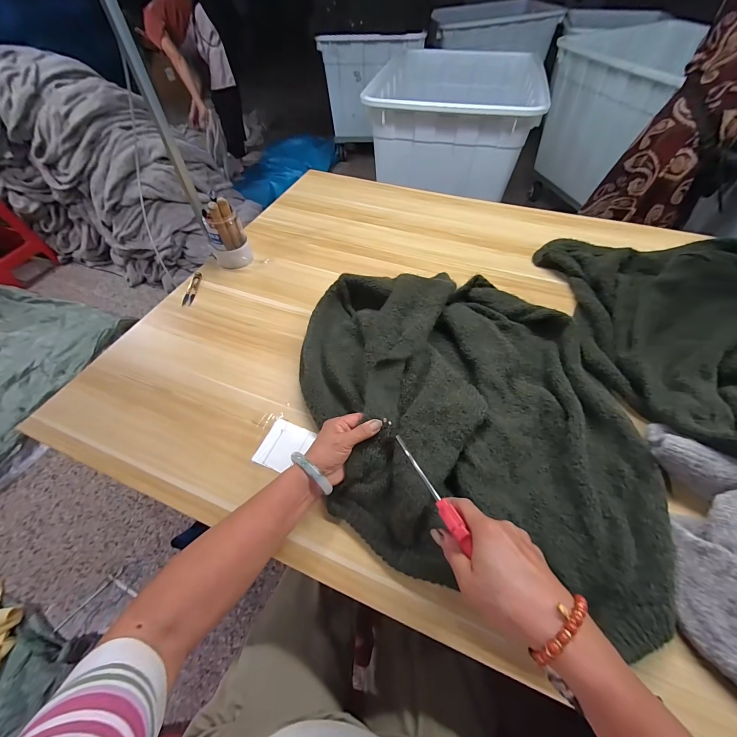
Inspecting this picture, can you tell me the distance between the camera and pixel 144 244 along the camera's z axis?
1613 millimetres

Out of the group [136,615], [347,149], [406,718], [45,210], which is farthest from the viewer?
[347,149]

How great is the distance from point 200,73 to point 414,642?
2.979m

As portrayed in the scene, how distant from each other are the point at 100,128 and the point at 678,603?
2.382 metres

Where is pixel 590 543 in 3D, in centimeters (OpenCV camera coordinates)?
(27.4, 21.6, 39.7)

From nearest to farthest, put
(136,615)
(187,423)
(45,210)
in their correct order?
1. (136,615)
2. (187,423)
3. (45,210)

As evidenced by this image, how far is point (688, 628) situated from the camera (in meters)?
0.346

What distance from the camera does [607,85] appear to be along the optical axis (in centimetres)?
148.2

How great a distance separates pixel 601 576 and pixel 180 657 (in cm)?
45.5

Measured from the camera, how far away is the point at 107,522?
105.9 centimetres

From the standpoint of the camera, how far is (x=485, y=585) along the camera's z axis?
26.6 cm

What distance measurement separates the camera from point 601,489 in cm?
44.3

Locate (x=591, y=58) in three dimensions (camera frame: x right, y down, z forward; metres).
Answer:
(1.063, -1.477, 1.532)

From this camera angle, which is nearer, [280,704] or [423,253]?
[280,704]

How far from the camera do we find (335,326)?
22.75 inches

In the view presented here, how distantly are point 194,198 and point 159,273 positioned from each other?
4.148 feet

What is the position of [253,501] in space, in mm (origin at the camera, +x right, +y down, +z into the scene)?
(-132, 153, 370)

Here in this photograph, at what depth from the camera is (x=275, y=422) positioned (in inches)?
20.30

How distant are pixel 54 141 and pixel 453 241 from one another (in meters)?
1.949

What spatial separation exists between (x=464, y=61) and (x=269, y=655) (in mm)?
2429

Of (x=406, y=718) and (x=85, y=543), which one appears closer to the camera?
(x=406, y=718)

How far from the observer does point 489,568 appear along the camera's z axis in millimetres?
272

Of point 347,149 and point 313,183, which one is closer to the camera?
point 313,183
